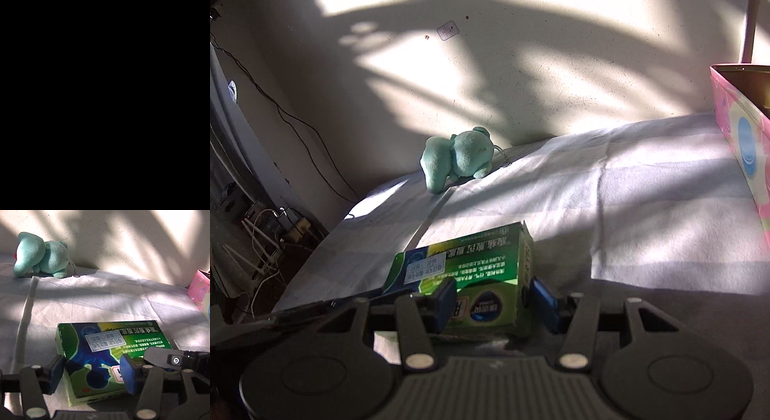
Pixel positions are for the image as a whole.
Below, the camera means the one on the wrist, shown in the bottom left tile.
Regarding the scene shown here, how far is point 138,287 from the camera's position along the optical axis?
15.68 inches

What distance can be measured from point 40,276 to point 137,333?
223 mm

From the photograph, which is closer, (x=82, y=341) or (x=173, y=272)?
(x=82, y=341)

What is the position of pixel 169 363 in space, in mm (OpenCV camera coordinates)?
(54, 40, 144)

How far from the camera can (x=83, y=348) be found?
16.1 centimetres

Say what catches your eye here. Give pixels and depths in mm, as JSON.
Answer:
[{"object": "sunlit wall", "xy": [120, 216], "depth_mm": 373}, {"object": "teal plush toy", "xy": [40, 258], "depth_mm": 309}, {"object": "green box", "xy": [110, 354], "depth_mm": 164}]

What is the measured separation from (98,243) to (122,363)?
0.34 meters

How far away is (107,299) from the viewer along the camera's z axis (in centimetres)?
31.7

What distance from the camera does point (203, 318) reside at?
1.175ft

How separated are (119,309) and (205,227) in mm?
336

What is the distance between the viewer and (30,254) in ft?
0.95

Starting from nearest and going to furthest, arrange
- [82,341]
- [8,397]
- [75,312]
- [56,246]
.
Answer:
[8,397]
[82,341]
[75,312]
[56,246]

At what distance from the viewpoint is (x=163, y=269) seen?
1.518 ft

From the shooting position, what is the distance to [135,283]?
414mm

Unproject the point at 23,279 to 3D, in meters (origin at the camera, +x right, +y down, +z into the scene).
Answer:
(-0.143, -0.063, 0.303)

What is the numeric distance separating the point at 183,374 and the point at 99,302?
22.1 cm

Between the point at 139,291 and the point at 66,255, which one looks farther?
the point at 139,291

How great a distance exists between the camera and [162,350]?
149 mm
